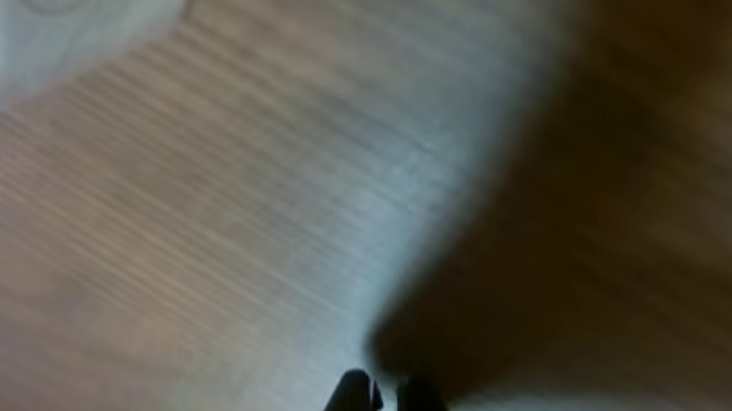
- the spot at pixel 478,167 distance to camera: 6.8 cm
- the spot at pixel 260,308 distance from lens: 10.2 cm
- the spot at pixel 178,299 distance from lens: 11.1 cm
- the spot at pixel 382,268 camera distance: 8.4 cm
